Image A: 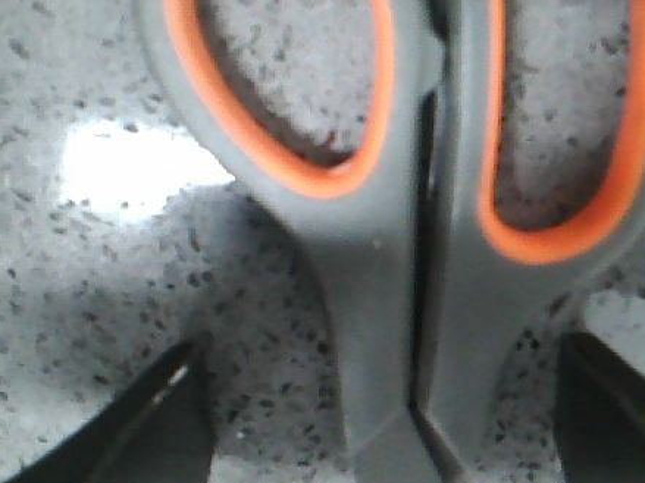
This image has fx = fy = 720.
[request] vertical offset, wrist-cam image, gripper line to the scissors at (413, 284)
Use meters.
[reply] Up 0.018m.
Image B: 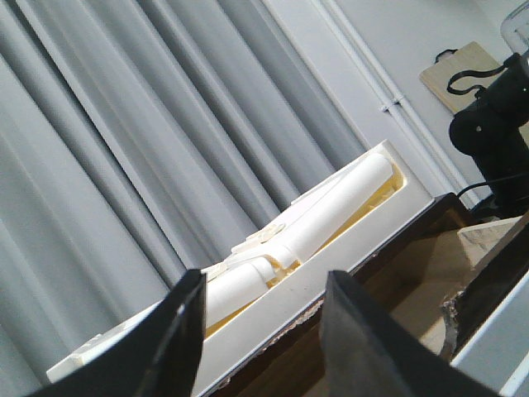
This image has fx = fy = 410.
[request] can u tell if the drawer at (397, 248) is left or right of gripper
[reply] Right.
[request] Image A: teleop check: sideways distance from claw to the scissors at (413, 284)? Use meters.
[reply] Right 0.005m.
